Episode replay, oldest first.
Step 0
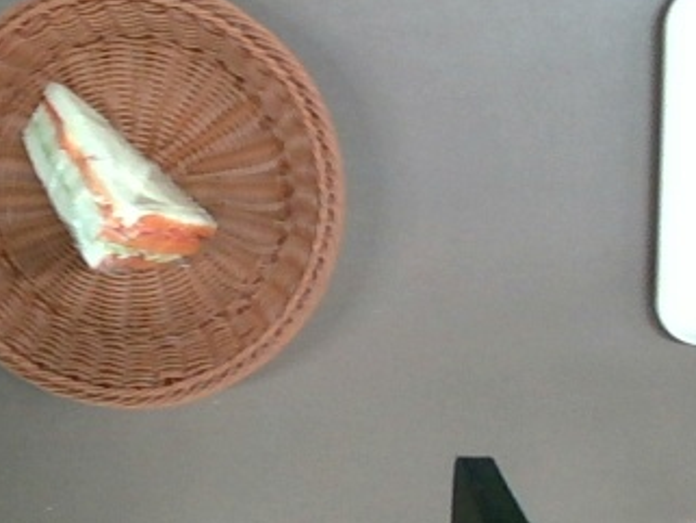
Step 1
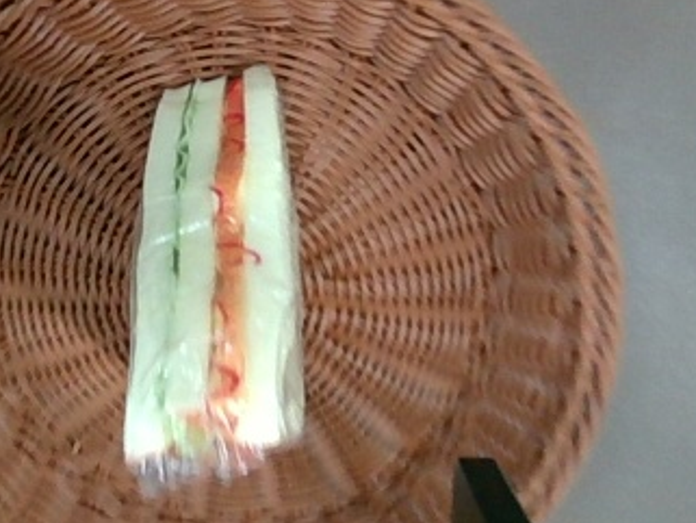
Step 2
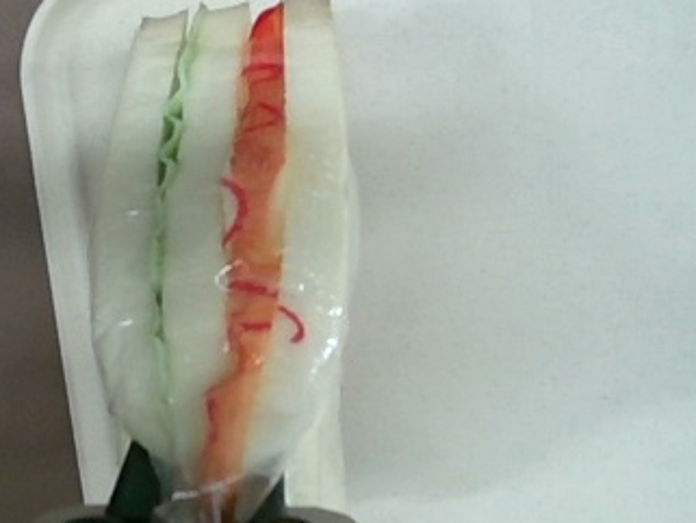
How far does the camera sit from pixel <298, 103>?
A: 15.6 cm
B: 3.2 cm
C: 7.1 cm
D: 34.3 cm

A

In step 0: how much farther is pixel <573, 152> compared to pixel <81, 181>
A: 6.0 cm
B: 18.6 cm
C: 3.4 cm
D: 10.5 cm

D

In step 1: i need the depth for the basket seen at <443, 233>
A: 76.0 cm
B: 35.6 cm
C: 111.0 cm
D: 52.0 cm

B

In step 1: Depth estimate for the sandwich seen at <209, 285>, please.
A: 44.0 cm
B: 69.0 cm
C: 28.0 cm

C

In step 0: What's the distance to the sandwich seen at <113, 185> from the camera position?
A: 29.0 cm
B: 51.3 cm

B

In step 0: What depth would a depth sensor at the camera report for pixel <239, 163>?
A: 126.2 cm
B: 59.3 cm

B

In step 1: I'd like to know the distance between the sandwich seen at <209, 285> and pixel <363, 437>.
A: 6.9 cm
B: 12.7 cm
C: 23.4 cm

B

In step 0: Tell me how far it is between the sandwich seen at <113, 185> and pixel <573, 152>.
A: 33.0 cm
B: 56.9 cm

A

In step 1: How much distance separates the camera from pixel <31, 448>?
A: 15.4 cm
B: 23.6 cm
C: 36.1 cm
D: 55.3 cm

C

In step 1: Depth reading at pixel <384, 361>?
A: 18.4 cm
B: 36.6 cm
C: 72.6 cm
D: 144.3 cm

B

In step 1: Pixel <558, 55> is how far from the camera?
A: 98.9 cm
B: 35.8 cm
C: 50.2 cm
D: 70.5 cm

B

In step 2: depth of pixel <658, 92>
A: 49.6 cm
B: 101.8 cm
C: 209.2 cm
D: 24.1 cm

D

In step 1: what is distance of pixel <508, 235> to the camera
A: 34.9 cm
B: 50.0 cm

A

